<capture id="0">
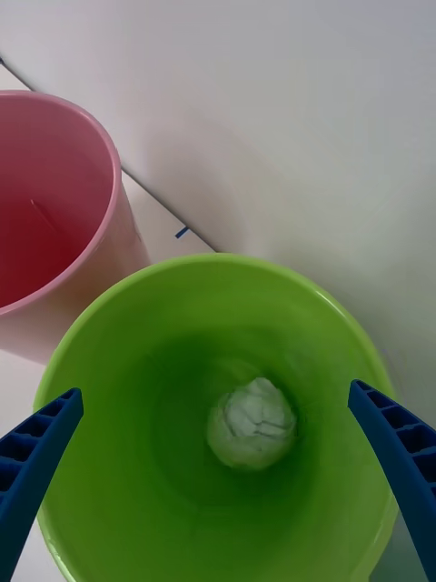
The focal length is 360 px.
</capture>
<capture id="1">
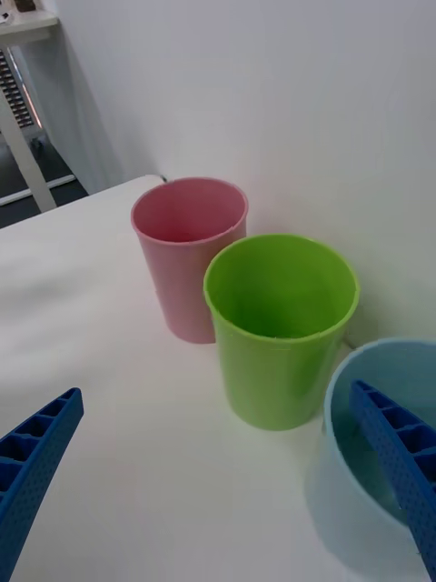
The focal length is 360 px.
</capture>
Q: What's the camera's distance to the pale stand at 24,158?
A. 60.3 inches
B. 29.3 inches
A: A
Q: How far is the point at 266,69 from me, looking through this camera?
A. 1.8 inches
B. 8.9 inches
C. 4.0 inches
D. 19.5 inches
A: D
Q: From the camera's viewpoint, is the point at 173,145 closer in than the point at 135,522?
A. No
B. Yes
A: A
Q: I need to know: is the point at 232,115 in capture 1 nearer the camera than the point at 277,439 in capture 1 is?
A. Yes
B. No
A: B
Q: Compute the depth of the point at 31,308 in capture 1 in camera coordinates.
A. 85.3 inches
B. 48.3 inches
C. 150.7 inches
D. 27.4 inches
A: D
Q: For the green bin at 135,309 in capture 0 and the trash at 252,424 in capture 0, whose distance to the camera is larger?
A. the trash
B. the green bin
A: A
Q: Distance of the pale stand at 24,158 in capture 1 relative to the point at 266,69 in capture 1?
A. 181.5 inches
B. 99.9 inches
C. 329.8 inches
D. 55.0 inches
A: D
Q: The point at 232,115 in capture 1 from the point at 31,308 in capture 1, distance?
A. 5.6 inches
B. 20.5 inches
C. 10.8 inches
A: B
